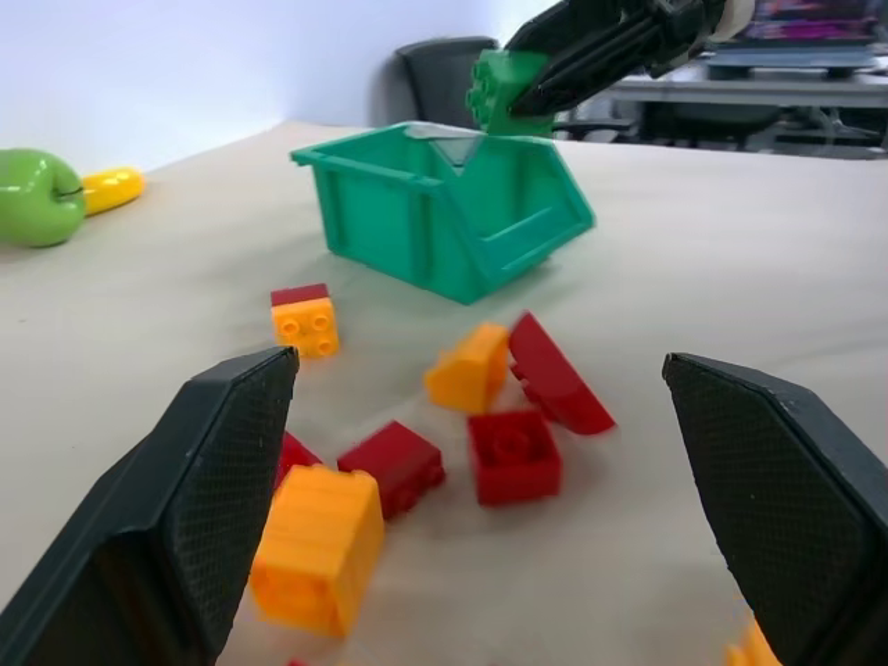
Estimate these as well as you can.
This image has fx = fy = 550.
Planning a pinch grasp: is the bin narrower than the 10 centimetres finger gap? (Y/N)
Answer:
N
